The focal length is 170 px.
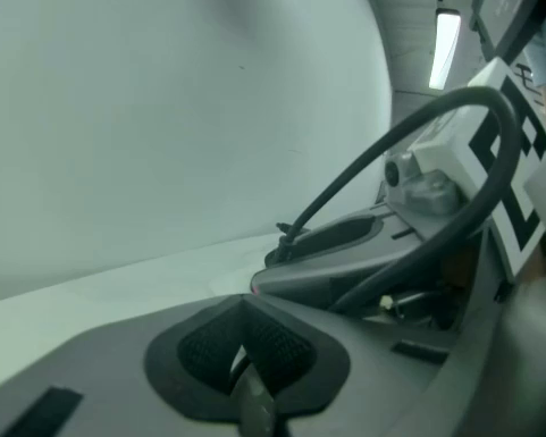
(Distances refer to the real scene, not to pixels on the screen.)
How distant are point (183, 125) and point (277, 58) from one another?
19.2 centimetres

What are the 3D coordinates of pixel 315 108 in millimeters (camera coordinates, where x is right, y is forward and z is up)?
(99, 339, 238)

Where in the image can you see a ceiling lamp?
(445,47)

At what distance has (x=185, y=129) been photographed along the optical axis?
16.7cm

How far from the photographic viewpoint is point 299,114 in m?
0.303

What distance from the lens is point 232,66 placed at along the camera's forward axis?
0.561 feet

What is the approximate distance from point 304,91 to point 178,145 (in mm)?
270

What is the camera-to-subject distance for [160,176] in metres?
0.165

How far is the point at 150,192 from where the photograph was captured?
0.162 metres

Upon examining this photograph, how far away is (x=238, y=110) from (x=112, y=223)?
21.5 cm

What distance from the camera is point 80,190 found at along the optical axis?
10.4 cm

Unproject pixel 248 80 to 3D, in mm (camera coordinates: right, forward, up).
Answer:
(-27, 195, 192)

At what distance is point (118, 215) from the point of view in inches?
5.62

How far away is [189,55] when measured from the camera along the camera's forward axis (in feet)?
0.422

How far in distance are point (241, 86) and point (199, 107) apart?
70 mm
